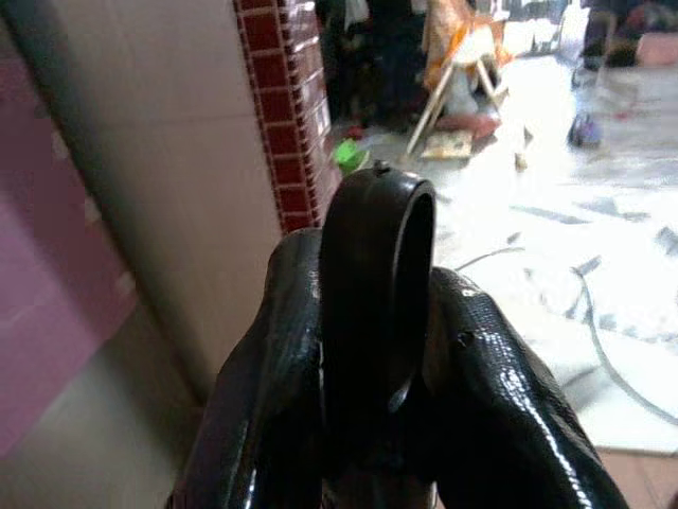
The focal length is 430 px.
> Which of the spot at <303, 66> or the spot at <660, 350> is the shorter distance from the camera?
the spot at <303, 66>
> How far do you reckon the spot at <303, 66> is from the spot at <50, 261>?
17.7in
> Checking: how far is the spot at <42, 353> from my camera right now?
22.2in
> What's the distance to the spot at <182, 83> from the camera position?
24.5in
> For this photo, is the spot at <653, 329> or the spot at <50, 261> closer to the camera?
the spot at <50, 261>
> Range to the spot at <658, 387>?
39.0in
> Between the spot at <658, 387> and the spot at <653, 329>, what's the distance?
8.2in
